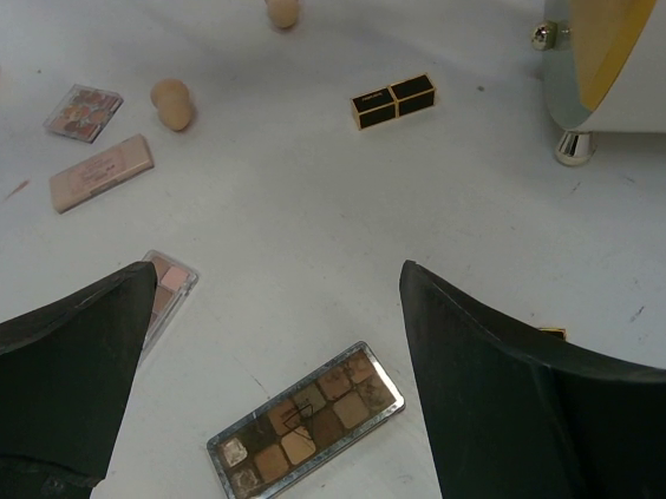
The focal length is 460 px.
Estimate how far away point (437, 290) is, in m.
0.117
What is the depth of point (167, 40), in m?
0.563
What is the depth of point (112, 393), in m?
0.117
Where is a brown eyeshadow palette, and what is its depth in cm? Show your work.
Position in the image: (347, 398)
Opposite edges: (280, 394), (324, 461)
Span in pixels = sqrt((324 - 280)^2 + (461 - 394)^2) = 80 px
True span: about 5.2 cm
Distance = focal length * true span / span in pixels = 460 * 5.2 / 80 = 29.9 cm
